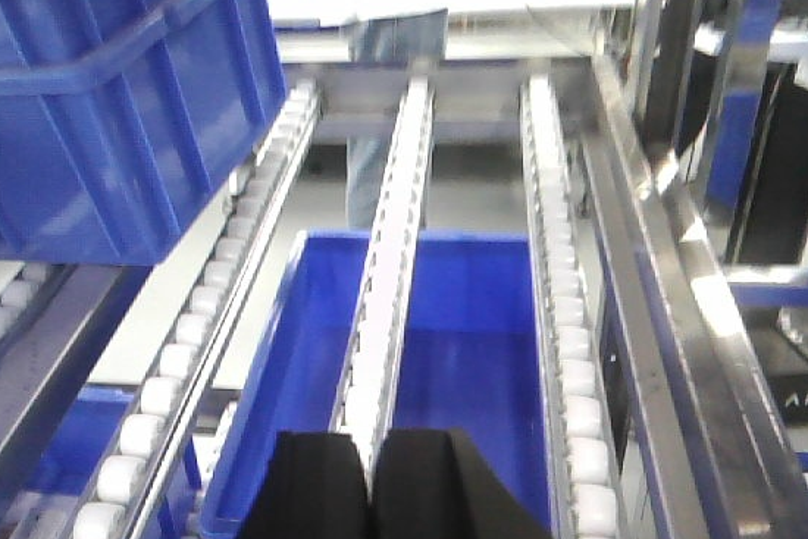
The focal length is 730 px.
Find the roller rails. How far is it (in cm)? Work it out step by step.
Location: (391, 250)
Edges: (361, 278), (410, 288)
Size in pixels = sqrt((410 - 361)**2 + (288 - 278)**2) = 50 px
Actual size ~ 4.3 cm
Depth = focal length * actual size / size in pixels = 730 * 4.3 / 50 = 62.8 cm
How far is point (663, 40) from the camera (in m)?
0.734
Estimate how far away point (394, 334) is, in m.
0.572
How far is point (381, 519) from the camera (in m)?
0.097
